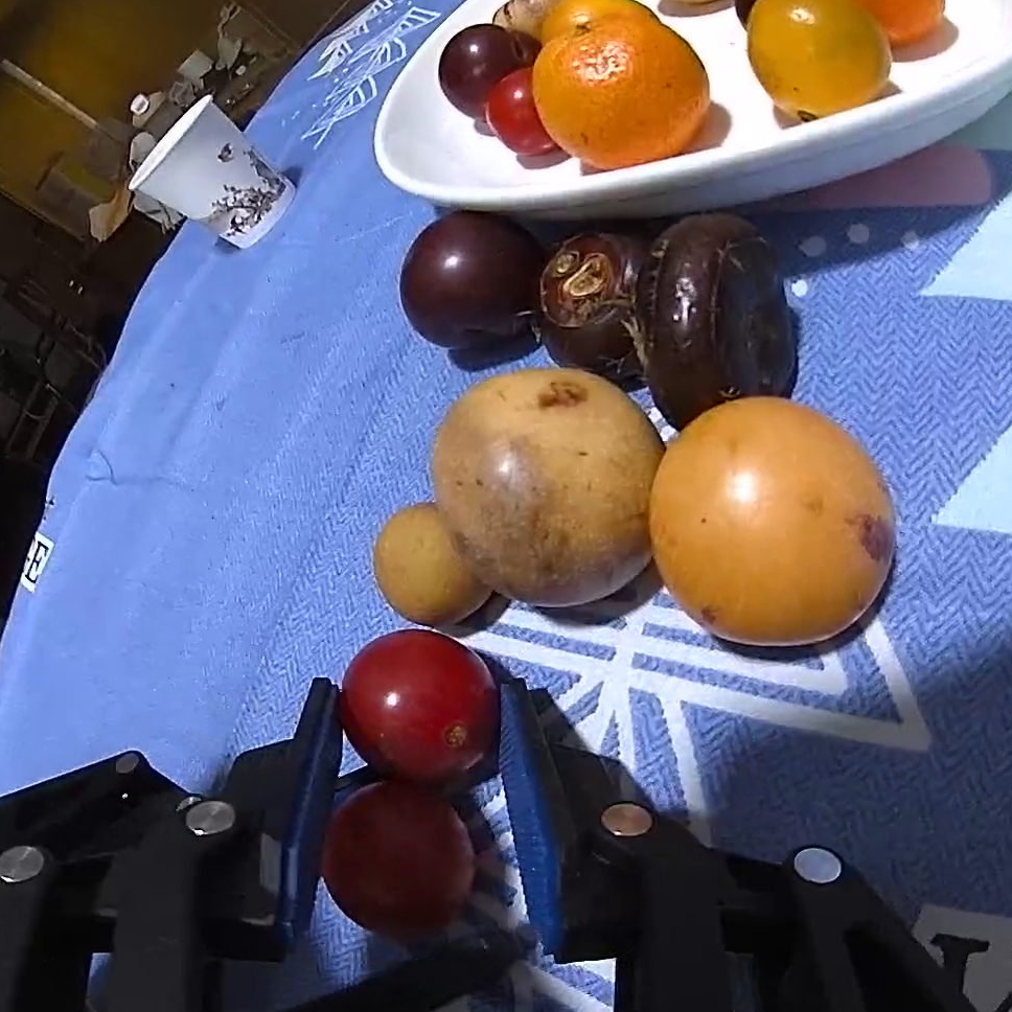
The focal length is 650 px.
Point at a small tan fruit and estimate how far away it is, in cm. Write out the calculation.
Pixel: (429, 560)
Edge pixels: (389, 519), (459, 625)
Span in pixels = √((459 - 389)² + (625 - 519)²) = 127 px
Actual span ≈ 2.7 cm
Depth = focal length × actual span / span in pixels = 650 × 2.7 / 127 = 13.8 cm
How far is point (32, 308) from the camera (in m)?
1.690
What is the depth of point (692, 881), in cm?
6.5
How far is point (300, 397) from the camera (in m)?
0.232
